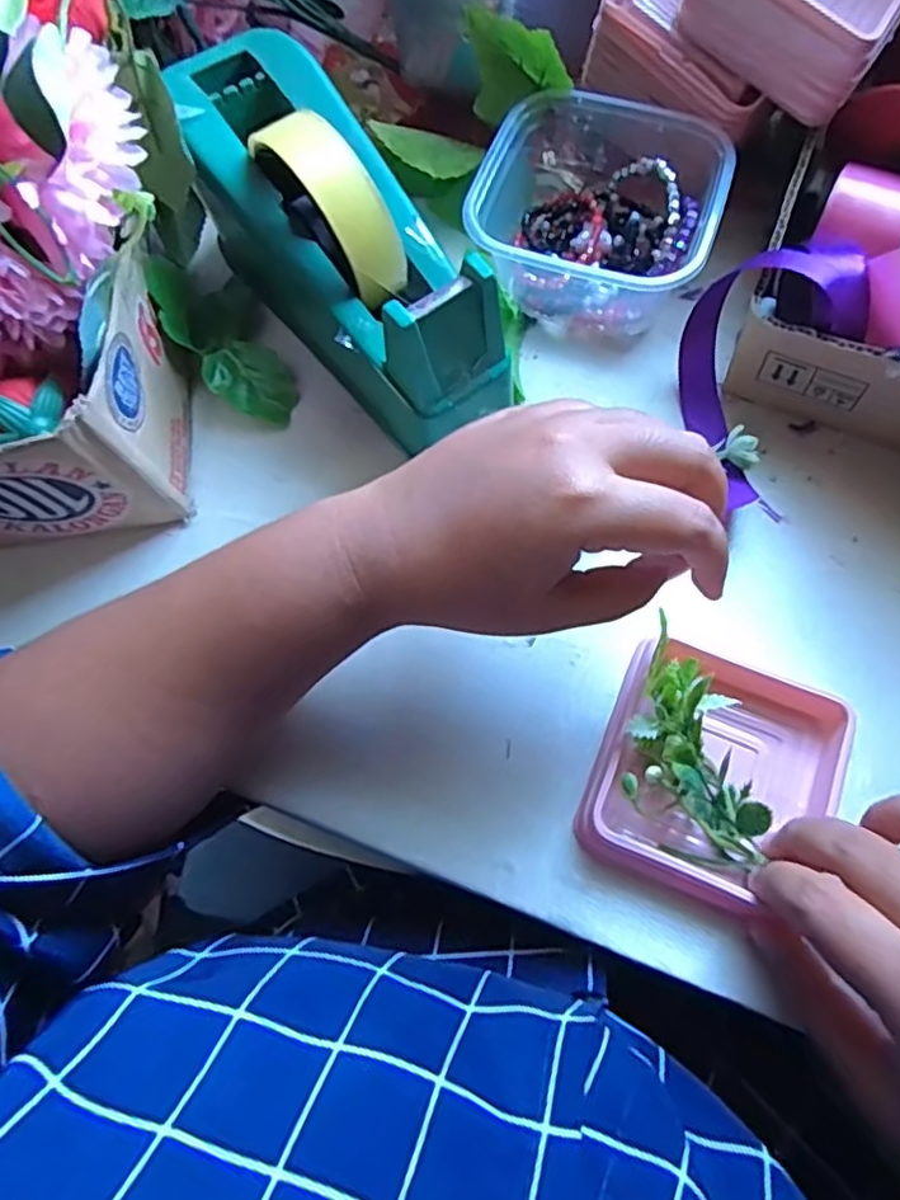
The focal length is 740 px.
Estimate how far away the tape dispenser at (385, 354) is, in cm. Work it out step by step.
Opposite edges: (184, 59), (484, 416)
Actual span ~ 21.3 cm
Apparent span = sqrt((484 - 184)**2 + (416 - 59)**2) = 466 px
Distance = focal length * actual span / apparent span = 740 * 21.3 / 466 = 33.8 cm
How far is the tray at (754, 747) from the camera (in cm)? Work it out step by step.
Opposite edges: (604, 732), (835, 815)
Actual span ~ 9.7 cm
Apparent span = sqrt((835 - 604)**2 + (815 - 732)**2) = 245 px
Distance = focal length * actual span / apparent span = 740 * 9.7 / 245 = 29.3 cm
